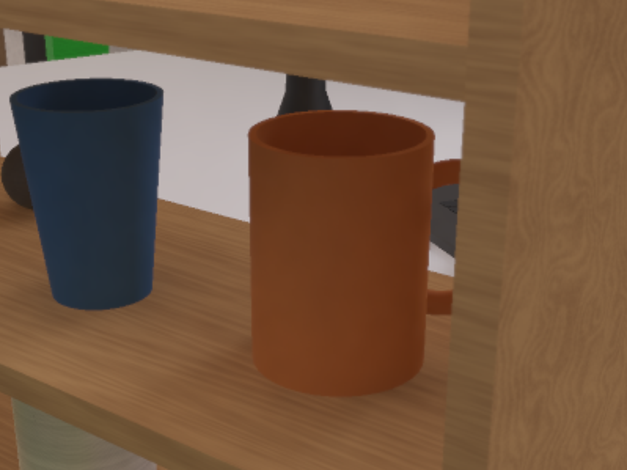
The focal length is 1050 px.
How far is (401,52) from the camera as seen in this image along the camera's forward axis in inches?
10.50

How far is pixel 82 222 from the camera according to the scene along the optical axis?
44.8 centimetres

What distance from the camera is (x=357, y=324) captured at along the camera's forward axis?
0.386 m

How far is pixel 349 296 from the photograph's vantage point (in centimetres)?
38.1

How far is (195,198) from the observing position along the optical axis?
1.125 m

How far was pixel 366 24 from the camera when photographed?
0.284 meters

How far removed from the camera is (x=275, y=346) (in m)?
0.400

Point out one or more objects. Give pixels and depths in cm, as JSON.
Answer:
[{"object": "mug", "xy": [341, 249], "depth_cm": 37.5}, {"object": "cup", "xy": [93, 184], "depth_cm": 44.1}]
